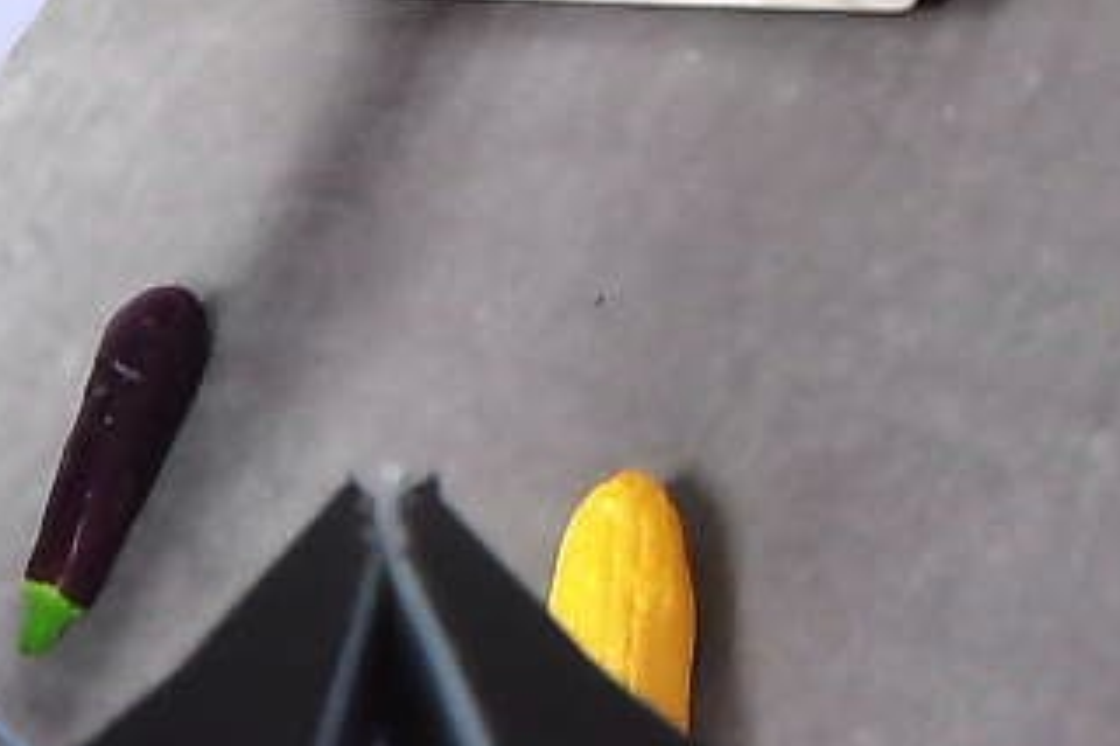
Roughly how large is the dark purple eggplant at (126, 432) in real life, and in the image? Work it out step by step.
Physical span ≈ 16.5 cm
Opposite edges: (52, 648), (177, 284)
Apparent span = sqrt((177 - 52)^2 + (648 - 284)^2) = 385 px
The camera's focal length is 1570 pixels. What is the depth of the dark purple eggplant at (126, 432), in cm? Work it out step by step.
Depth = focal length * physical span / apparent span = 1570 * 16.5 / 385 = 67.3 cm
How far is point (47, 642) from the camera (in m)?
0.671
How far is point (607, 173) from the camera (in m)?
0.630
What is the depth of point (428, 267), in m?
0.664
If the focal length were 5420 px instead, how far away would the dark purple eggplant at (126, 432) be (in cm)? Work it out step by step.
Depth = focal length * physical span / apparent span = 5420 * 16.5 / 385 = 232.3 cm
